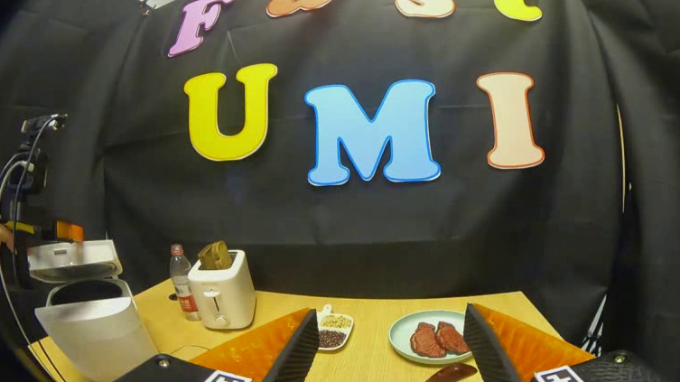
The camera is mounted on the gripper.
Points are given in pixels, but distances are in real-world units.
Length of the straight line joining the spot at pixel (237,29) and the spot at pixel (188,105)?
33.7 centimetres.
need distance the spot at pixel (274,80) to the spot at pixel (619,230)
116.1 centimetres.
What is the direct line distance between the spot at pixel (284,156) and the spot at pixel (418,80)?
42.9 centimetres.
